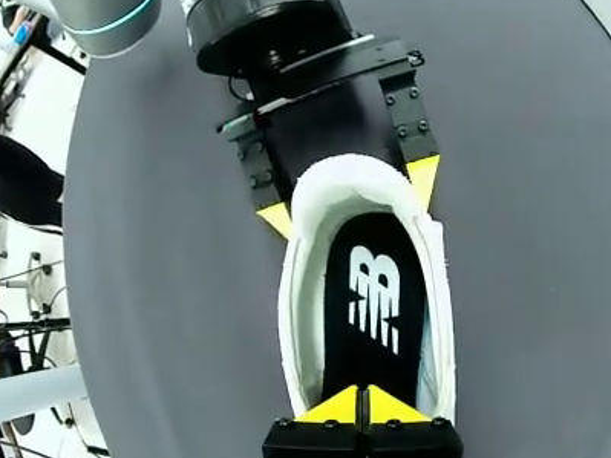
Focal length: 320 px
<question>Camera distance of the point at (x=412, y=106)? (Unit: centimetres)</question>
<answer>That's 16.7 cm.</answer>
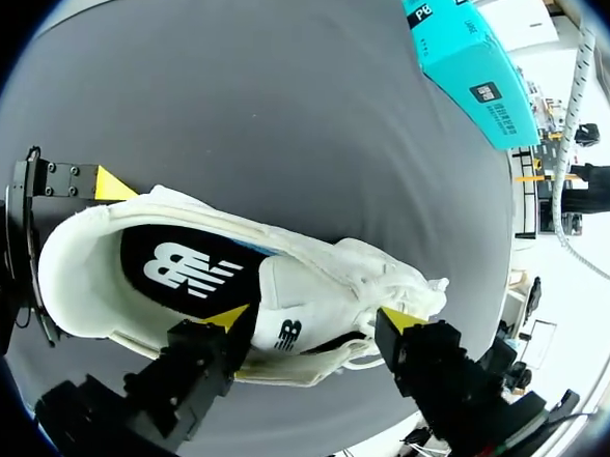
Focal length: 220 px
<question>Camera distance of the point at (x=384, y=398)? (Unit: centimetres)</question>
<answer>That's 25.4 cm.</answer>
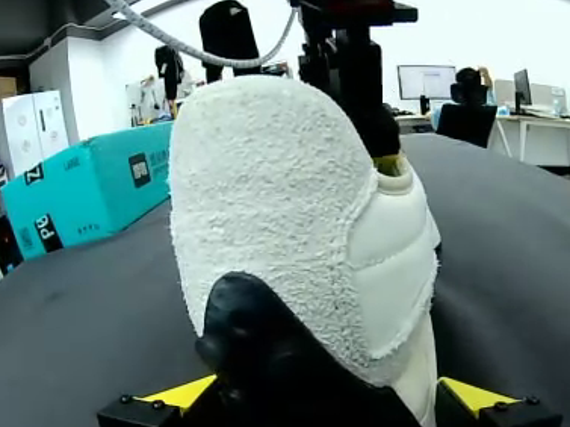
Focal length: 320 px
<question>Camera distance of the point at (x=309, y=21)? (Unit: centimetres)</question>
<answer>That's 16.9 cm.</answer>
